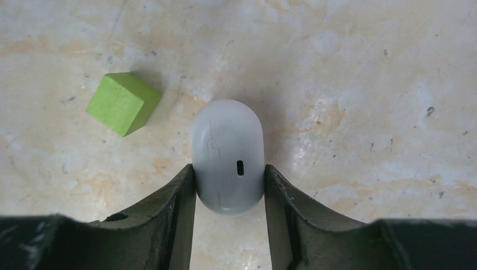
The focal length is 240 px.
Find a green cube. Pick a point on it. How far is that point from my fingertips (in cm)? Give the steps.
Where the fingertips would meet: pixel (232, 170), depth ≈ 14.9 cm
Green cube: pixel (125, 100), depth ≈ 12.8 cm
Forward = object depth − fingertip depth = 12.8 − 14.9 = -2.1 cm
Right of the fingertips ≈ -5.6 cm
Down from the fingertips ≈ -3.9 cm
Straight-line distance = √(forward² + right² + down²) = √((-2.1)² + (-5.6)² + (-3.9)²) = 7.1 cm
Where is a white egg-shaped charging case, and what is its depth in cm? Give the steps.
Position in the image: (227, 131)
Opposite edges: (227, 99), (227, 214)
Apparent size = 214 − 99 = 115 px
Real size ≈ 6.2 cm
Distance from the camera = focal length × real size / apparent size = 240 × 6.2 / 115 = 12.9 cm
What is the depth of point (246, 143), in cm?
12.5
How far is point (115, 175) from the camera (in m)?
0.170
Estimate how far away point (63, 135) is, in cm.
16.5
